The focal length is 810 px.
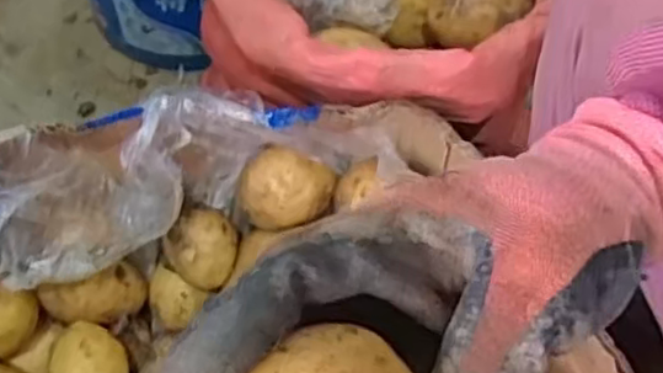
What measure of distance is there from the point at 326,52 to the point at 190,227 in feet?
0.57

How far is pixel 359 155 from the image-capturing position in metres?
0.59

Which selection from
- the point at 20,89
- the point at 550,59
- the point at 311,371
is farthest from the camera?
the point at 20,89

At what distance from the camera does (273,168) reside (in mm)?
577

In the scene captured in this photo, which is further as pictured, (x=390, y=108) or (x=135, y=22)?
(x=135, y=22)

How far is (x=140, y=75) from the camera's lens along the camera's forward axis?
2.866 ft

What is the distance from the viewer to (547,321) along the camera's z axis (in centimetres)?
23.1

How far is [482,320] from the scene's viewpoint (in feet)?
0.78

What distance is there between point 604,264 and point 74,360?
446mm

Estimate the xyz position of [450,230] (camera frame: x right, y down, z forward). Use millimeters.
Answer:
(36, 13, 249)

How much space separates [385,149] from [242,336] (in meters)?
0.34

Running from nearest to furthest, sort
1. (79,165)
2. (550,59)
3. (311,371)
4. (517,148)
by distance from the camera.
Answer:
(311,371), (550,59), (79,165), (517,148)

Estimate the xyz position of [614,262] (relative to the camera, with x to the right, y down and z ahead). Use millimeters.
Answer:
(85, 23, 248)

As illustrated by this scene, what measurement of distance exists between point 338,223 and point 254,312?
39mm

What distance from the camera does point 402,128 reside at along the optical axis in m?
0.56

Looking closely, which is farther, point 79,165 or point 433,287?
point 79,165

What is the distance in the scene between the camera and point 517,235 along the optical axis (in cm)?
24.2

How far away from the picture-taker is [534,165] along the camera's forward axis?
0.27 m

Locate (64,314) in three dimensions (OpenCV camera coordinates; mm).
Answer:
(-205, 98, 614)

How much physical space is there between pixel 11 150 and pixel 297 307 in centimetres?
34.4

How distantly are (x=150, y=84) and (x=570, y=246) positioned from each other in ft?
2.25

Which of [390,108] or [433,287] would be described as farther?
[390,108]

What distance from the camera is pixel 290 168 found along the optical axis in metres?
0.58
